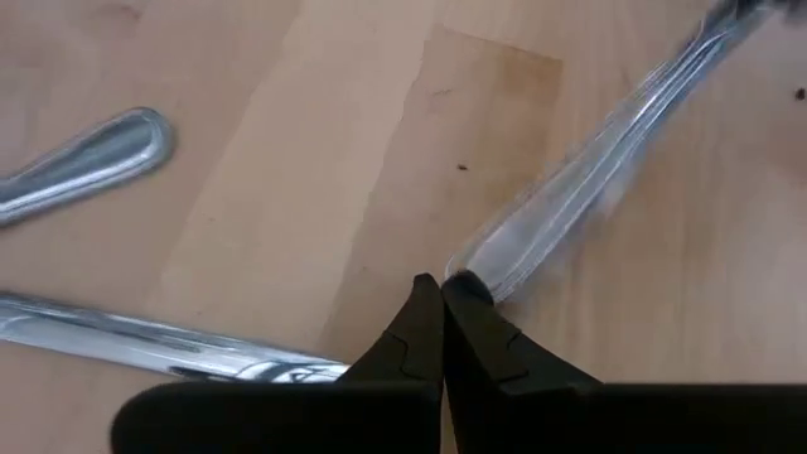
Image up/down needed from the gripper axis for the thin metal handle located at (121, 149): up
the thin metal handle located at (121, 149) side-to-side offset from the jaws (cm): 11.7 left
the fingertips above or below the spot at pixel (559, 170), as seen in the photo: below
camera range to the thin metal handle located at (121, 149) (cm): 15.2
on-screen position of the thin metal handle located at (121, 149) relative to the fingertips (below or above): above
